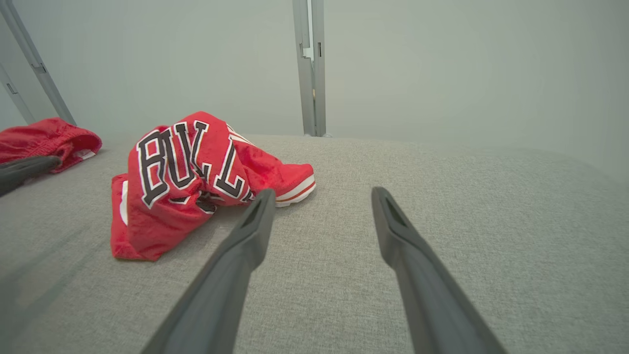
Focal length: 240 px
**Question:** Which is more close to camera, the spot at pixel (218, 70) or the crumpled red jersey at (148, 226)?
**Answer:** the crumpled red jersey at (148, 226)

**Question:** How much is the distance from the spot at pixel (150, 184) to the crumpled red jersey at (148, 226) in centimeters?
**Answer:** 3.9 centimeters

**Question:** Estimate depth: the spot at pixel (491, 73). Report lengths in centimeters.
**Answer:** 60.4 centimeters

**Question:** Tell me how much more distant the spot at pixel (333, 95) is than the spot at pixel (492, 235). Report lengths in centimeters.
**Answer:** 48.8 centimeters

**Question:** What depth does the camera see the spot at pixel (150, 184) at in centimeters?
**Answer:** 19.8 centimeters

**Question:** Which has the larger distance to the camera, the spot at pixel (359, 316) or the spot at pixel (75, 153)?
**Answer:** the spot at pixel (75, 153)

